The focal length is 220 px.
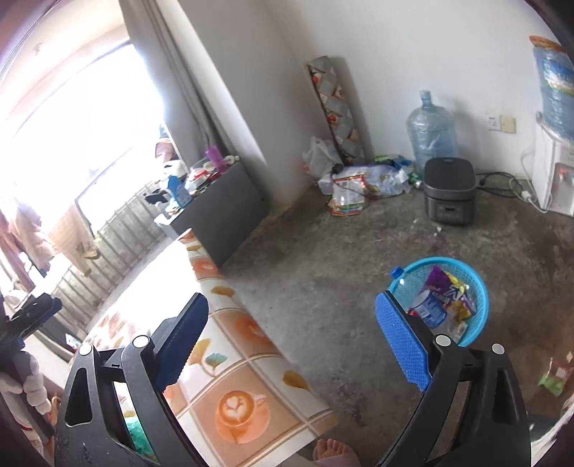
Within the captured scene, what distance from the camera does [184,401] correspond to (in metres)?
0.183

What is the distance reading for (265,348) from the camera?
0.803 ft

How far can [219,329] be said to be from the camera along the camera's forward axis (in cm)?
26.0

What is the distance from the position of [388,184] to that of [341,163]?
0.387 m

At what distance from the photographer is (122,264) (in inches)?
74.65

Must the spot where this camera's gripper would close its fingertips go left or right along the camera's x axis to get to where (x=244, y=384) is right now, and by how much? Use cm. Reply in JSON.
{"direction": "left", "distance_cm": 5.2}

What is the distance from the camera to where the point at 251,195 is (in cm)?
133.4

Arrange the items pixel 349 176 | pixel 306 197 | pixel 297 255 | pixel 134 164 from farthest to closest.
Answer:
pixel 134 164 → pixel 306 197 → pixel 349 176 → pixel 297 255

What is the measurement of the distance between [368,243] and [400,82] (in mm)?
914

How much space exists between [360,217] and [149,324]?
969 mm

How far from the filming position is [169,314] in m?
0.320

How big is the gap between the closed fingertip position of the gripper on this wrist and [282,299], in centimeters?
78.1

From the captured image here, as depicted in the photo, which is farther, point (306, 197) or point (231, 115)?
point (306, 197)

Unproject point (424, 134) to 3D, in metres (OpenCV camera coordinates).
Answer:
(0.618, -0.482, 0.830)

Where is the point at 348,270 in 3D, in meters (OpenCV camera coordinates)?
(0.216, 0.133, 0.847)

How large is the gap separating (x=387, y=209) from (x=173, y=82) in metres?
1.512

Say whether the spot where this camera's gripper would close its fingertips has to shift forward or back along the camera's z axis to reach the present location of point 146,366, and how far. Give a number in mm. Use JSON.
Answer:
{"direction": "back", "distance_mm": 74}

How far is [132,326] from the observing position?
13.45 inches

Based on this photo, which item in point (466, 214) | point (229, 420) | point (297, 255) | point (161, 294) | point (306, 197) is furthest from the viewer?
point (306, 197)

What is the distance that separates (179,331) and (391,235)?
0.925 metres

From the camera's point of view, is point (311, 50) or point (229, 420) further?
point (311, 50)

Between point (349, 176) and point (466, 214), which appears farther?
point (349, 176)

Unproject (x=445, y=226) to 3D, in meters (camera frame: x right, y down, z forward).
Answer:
(0.633, -0.041, 0.768)

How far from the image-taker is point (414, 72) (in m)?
0.788

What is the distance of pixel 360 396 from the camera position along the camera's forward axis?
1.577 ft

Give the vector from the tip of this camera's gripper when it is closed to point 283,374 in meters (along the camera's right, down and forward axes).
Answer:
(-0.012, 0.114, 0.078)

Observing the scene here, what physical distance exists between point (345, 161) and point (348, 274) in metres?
0.867
